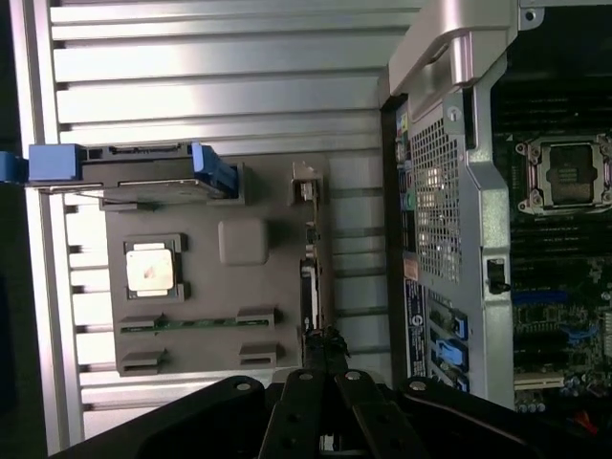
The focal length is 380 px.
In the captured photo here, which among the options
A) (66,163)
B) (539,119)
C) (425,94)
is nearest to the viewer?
(66,163)

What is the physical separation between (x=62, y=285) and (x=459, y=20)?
1.308 feet

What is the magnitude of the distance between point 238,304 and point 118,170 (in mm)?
191

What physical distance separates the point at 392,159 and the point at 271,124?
0.402 feet

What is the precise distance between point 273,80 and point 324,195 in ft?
0.405

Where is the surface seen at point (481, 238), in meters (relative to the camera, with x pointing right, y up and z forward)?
(0.099, -0.003, 0.211)

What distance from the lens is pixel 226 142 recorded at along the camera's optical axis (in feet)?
1.212

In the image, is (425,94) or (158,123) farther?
(158,123)

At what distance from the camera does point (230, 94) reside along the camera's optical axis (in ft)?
1.206

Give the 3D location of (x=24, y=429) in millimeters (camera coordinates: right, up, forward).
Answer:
(-890, -621, 1182)

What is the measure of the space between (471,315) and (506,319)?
2.0 cm

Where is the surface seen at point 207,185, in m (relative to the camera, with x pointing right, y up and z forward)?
(-0.062, 0.031, 0.238)

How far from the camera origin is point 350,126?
37.2 cm

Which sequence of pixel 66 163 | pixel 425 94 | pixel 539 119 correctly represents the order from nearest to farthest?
pixel 66 163
pixel 425 94
pixel 539 119

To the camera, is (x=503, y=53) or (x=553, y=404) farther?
(x=553, y=404)

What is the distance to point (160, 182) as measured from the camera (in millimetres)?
217

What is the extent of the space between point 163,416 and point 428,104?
0.865 ft

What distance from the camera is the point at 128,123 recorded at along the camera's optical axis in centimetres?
36.7

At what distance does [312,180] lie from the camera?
261 mm

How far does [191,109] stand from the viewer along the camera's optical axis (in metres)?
0.367

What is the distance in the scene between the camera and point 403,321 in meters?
0.368

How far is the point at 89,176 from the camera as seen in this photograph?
215 millimetres
